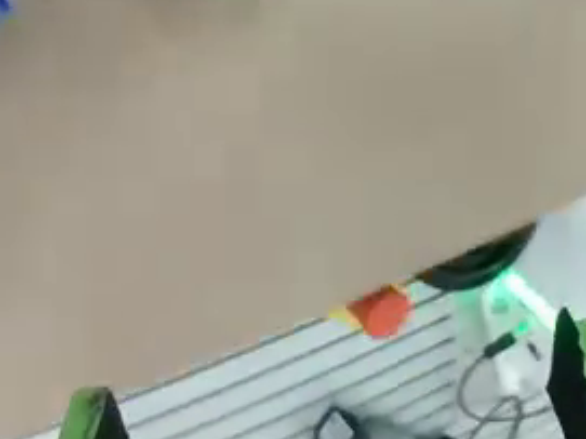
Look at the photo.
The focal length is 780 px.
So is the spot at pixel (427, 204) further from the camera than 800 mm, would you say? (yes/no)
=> No
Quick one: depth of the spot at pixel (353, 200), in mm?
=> 405 mm
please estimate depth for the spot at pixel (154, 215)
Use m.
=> 0.358 m
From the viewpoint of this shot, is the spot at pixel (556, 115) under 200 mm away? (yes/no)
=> No
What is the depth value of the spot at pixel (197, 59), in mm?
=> 330 mm
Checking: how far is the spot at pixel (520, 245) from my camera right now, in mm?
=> 648 mm
